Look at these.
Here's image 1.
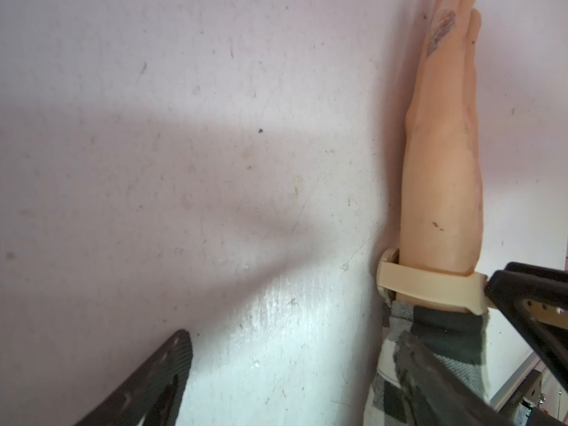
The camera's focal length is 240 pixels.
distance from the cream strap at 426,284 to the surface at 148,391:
130 mm
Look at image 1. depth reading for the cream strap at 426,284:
128 mm
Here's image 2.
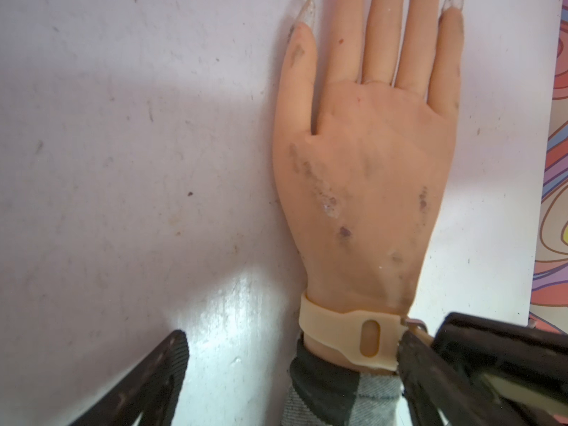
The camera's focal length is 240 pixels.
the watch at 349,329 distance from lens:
113 mm
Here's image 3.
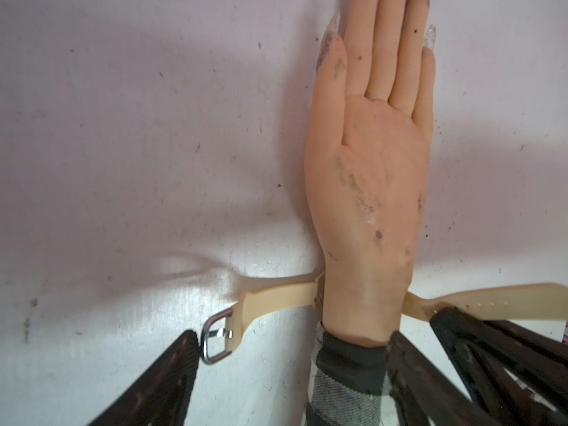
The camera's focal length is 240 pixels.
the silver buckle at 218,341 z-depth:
133 mm
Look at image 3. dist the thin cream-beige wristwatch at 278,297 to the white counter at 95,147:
114 mm
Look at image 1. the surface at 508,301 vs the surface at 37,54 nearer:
the surface at 37,54
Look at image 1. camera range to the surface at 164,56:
82 mm
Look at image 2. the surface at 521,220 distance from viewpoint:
376 mm
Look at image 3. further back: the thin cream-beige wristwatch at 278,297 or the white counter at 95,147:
the thin cream-beige wristwatch
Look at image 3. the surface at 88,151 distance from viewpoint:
96 mm
